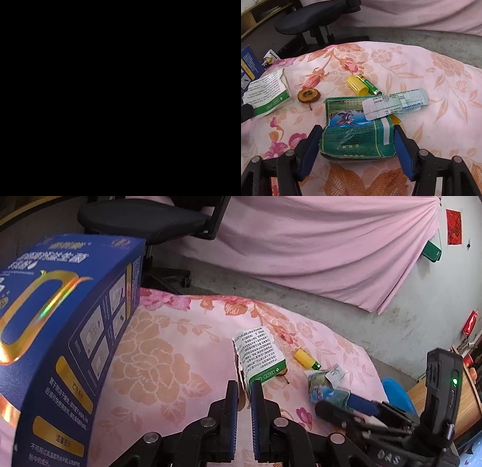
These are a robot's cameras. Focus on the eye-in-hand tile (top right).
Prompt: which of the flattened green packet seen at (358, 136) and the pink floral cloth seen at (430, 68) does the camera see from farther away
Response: pink floral cloth

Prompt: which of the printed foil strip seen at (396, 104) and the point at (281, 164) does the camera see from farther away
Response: printed foil strip seen at (396, 104)

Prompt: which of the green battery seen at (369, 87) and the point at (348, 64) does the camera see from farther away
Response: point at (348, 64)

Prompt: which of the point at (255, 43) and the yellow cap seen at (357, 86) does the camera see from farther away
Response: point at (255, 43)

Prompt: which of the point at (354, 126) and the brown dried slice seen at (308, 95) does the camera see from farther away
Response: brown dried slice seen at (308, 95)

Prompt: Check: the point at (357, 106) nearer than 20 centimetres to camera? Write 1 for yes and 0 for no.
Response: 1

